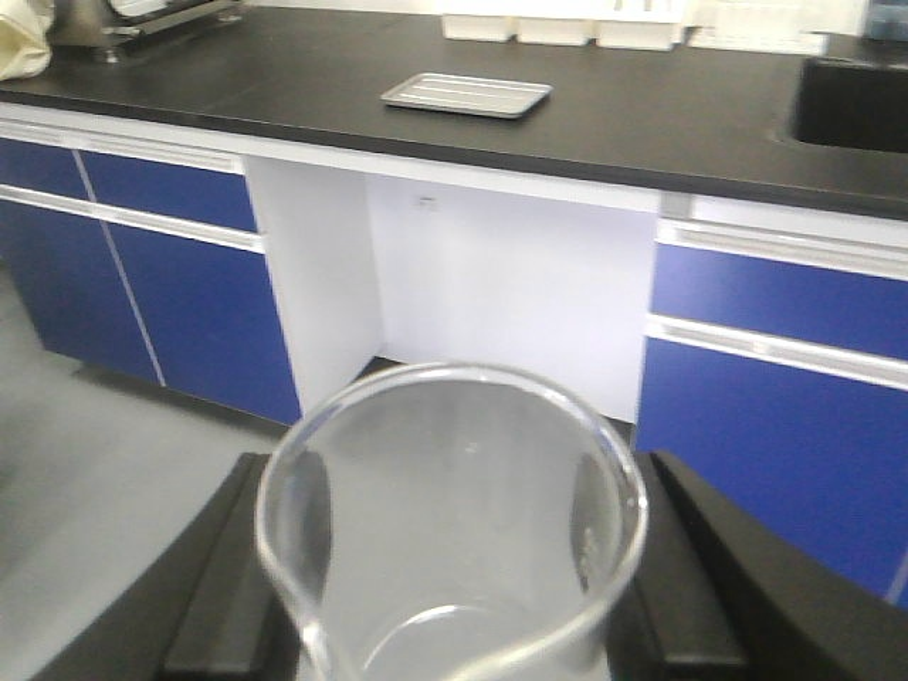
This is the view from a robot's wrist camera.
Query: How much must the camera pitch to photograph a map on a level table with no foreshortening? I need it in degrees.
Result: 53 degrees
